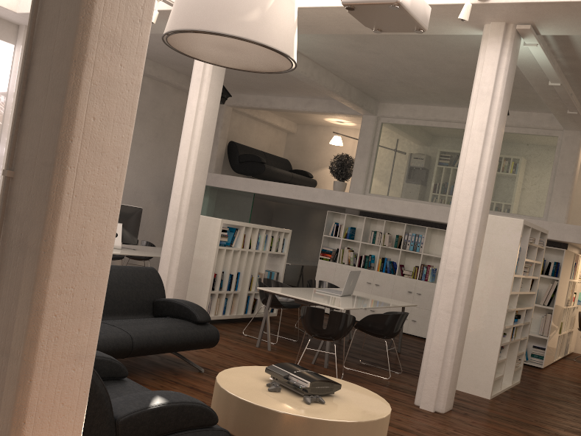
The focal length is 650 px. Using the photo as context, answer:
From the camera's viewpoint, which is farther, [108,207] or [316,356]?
[316,356]

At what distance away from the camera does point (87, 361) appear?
309 centimetres

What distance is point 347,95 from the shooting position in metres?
14.7

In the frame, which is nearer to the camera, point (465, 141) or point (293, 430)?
point (293, 430)

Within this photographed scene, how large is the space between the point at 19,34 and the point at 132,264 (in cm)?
626

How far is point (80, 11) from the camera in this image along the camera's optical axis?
2.83m

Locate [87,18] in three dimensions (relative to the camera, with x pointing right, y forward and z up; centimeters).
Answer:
(-87, 284, 85)

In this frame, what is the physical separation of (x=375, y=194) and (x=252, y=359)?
769 cm

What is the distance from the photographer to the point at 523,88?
40.6 ft

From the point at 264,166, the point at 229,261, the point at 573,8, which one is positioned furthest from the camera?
the point at 264,166

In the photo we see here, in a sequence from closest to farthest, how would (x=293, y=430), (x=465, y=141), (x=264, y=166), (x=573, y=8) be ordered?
1. (x=293, y=430)
2. (x=573, y=8)
3. (x=465, y=141)
4. (x=264, y=166)

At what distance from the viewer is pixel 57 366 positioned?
2935 millimetres

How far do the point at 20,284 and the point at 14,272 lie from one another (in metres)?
0.07

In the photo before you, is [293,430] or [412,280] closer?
[293,430]

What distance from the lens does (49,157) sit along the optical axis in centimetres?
284

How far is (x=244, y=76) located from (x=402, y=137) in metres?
4.09

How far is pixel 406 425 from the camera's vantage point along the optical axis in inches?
291

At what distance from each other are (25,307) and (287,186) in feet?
44.2

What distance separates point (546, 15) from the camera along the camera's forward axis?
7776 millimetres

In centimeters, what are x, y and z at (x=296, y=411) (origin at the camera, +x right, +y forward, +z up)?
(5, 522, -156)

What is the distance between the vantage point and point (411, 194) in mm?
15647

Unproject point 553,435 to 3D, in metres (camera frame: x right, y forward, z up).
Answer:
(3.31, 8.08, -2.74)

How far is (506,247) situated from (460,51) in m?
3.45
